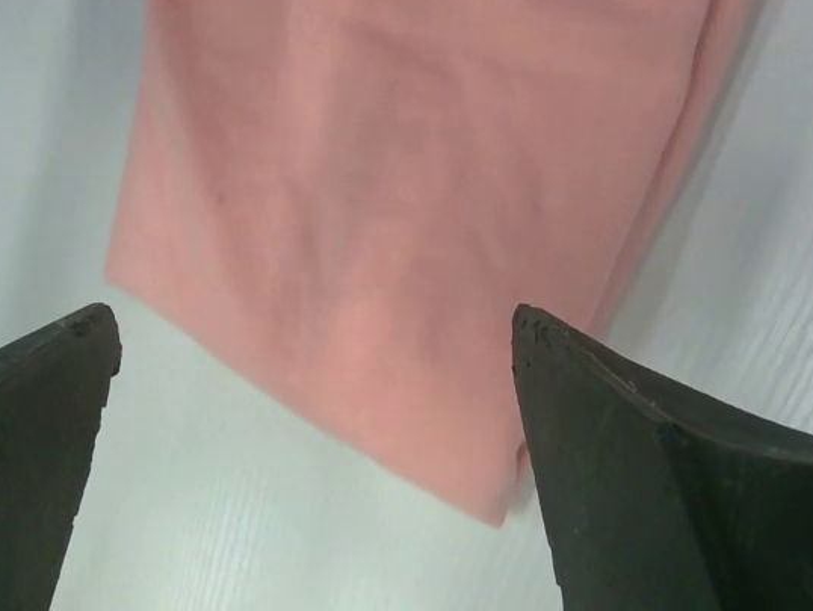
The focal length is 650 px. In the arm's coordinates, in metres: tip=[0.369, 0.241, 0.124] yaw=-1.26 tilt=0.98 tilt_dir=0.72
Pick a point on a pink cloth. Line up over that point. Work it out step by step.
Pink cloth: pixel (440, 52)
Going straight down, the gripper lands at: (458, 290)
Offset right in the image ~ -0.005 m
Offset up in the image ~ 0.086 m
Image right, in the arm's axes = (cos(yaw), sin(yaw)) = (cos(-1.26), sin(-1.26)) = (0.306, -0.952)
Image up, in the arm's axes = (-sin(yaw), cos(yaw)) = (0.952, 0.306)
Move = offset right * image right + offset up * image up = -0.005 * (0.306, -0.952) + 0.086 * (0.952, 0.306) = (0.080, 0.031) m
New position = tip + move = (0.369, 0.241) + (0.080, 0.031) = (0.449, 0.272) m
Distance to move = sqrt(0.080**2 + 0.031**2) = 0.086 m
Already lined up (within 0.02 m)? 0.086 >= 0.02, so no
